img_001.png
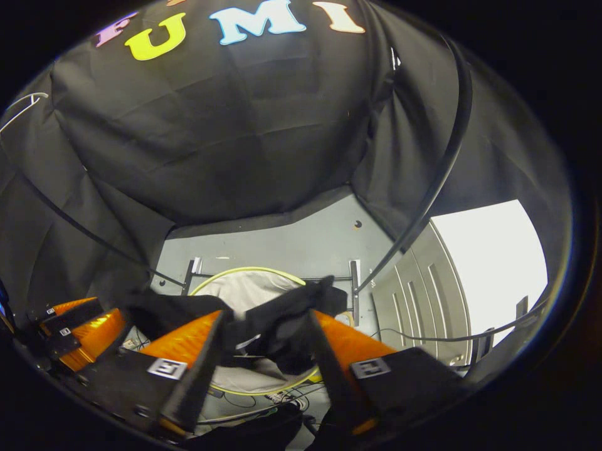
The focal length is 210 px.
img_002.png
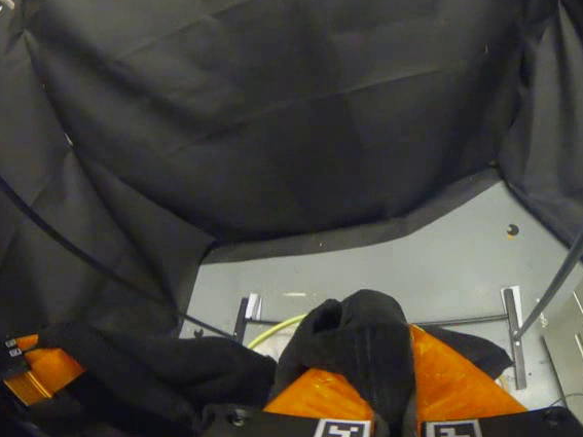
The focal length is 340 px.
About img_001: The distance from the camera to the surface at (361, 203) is 1.165 meters.
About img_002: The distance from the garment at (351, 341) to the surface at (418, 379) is 0.031 meters.
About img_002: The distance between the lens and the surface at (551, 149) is 0.749 meters.
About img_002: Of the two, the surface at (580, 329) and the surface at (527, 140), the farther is the surface at (527, 140).
